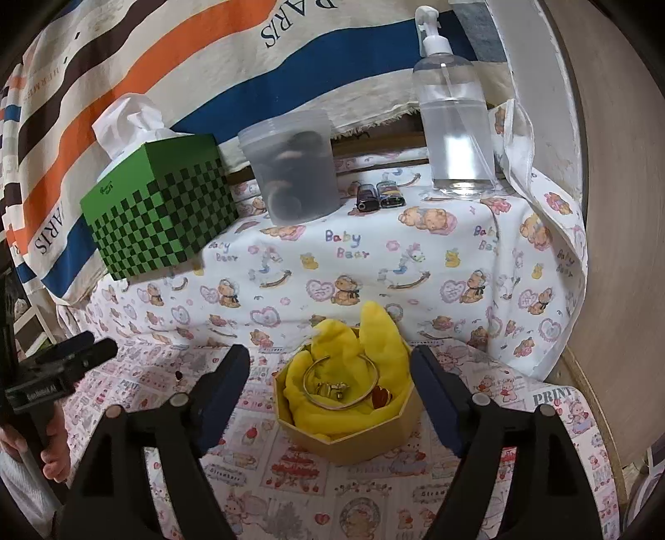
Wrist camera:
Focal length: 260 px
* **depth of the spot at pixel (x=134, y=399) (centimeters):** 24.2
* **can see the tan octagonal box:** yes
